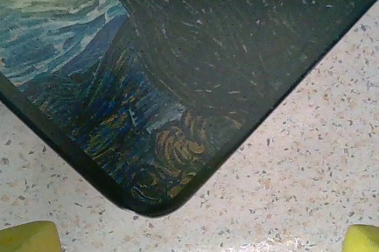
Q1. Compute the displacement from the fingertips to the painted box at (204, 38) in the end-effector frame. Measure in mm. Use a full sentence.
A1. Reaching the painted box at (204, 38) means the fingers travel 1 mm right, 48 mm up and 32 mm forward.

